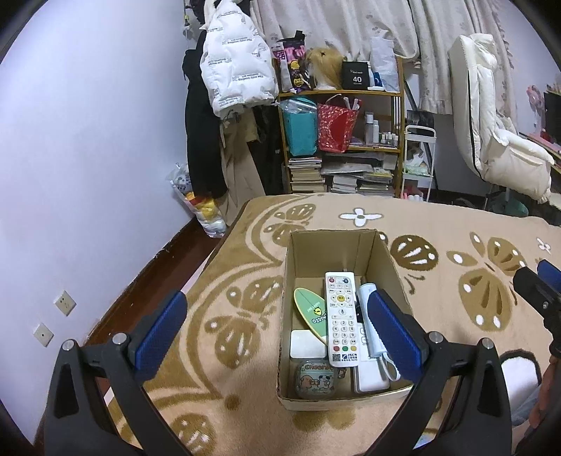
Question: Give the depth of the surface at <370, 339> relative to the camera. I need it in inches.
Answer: 9.4 in, roughly.

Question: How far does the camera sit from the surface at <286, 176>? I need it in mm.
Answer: About 1282 mm.

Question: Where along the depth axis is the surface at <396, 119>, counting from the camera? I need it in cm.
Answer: Close to 107.8 cm.

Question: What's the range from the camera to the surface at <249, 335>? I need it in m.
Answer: Its depth is about 0.323 m.

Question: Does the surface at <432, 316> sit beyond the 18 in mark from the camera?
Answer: no

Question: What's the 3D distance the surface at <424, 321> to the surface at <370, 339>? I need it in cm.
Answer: Around 13.1 cm, point to point.

